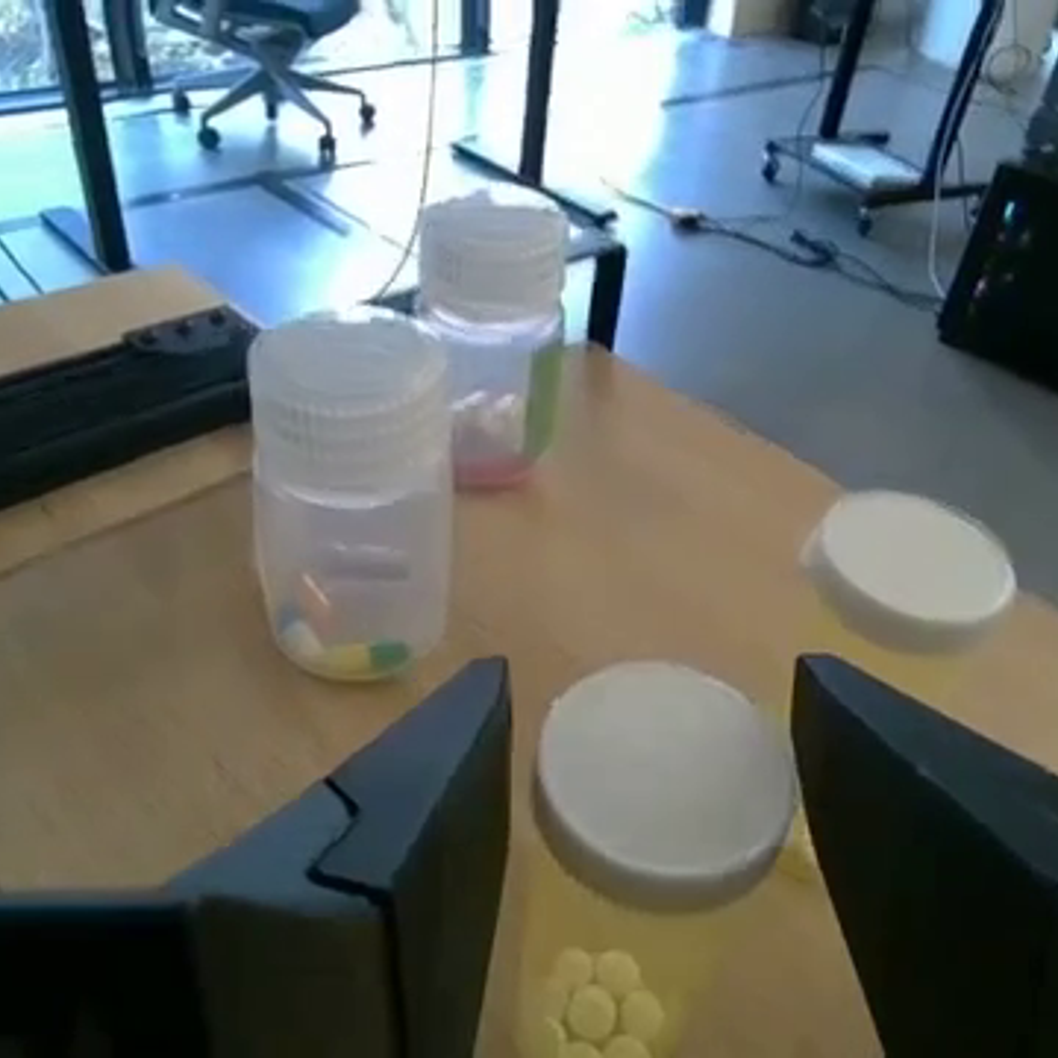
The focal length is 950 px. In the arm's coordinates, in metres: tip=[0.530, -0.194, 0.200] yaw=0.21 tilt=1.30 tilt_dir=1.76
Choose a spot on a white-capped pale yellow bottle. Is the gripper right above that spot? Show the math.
White-capped pale yellow bottle: at (653, 792)
Spot straight below the gripper: (670, 689)
Gap right in the picture ≈ -0.003 m
Gap up in the picture ≈ -0.019 m
Picture right, in the arm's axes = (cos(yaw), sin(yaw)) = (cos(0.21), sin(0.21)) = (0.978, 0.208)
Picture up, in the arm's axes = (-sin(yaw), cos(yaw)) = (-0.208, 0.978)
Move = gap right × picture right + gap up × picture up = -0.003 × (0.978, 0.208) + (-0.019) × (-0.208, 0.978) = (0.001, -0.019) m
Target = tip + move = (0.530, -0.194) + (0.001, -0.019) = (0.531, -0.213) m
Length of the move = √(0.001² + (-0.019)²) = 0.019 m
Lined up (within 0.02 m)? 0.019 < 0.02, so yes
